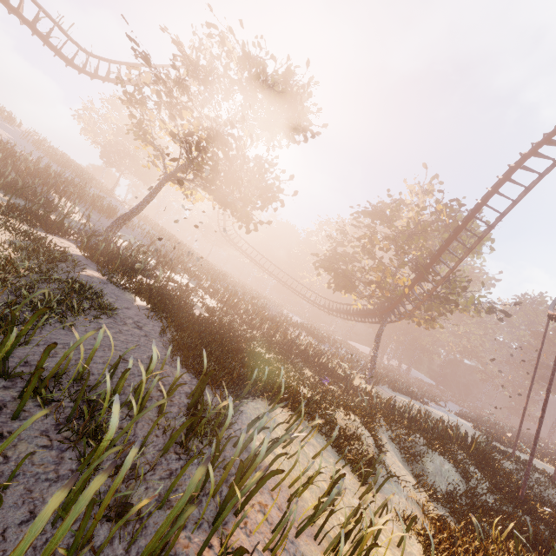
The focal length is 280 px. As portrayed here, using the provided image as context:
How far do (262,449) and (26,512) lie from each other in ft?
8.13

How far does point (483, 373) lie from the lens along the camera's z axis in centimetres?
7844

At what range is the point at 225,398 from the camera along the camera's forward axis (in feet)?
21.3

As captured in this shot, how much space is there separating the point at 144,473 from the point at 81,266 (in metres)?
9.65

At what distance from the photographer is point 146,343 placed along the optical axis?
24.0 ft

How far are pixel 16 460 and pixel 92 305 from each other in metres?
5.44

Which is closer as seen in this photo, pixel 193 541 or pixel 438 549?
pixel 193 541

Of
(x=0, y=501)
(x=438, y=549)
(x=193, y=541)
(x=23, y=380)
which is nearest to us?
(x=0, y=501)

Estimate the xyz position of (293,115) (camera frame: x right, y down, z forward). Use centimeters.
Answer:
(93, -986, 1692)

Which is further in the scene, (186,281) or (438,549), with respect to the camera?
(186,281)

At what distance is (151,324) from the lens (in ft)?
29.4

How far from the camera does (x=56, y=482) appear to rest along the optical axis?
276 centimetres

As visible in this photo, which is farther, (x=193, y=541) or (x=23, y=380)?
(x=23, y=380)

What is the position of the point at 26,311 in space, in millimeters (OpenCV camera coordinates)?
(-5039, 670, 5570)

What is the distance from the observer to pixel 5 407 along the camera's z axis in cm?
326

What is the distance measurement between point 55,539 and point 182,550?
1.60 meters

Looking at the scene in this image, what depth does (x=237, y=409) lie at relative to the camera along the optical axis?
19.9 ft

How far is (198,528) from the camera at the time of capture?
312cm

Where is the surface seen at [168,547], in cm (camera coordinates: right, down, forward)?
(-108, 266, 274)

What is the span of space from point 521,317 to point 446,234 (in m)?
71.8

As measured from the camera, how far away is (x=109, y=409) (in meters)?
4.12

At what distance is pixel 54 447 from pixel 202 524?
6.20ft

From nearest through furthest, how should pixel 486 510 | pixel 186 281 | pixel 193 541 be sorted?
1. pixel 193 541
2. pixel 486 510
3. pixel 186 281
